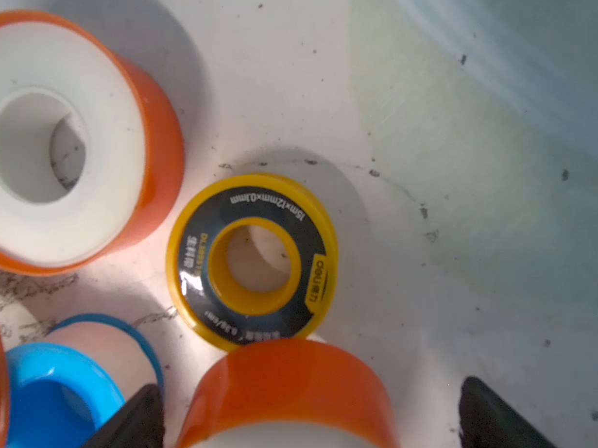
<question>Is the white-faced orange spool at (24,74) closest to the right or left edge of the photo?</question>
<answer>Left.</answer>
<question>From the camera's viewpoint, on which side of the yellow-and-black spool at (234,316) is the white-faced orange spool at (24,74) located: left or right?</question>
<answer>Left.</answer>
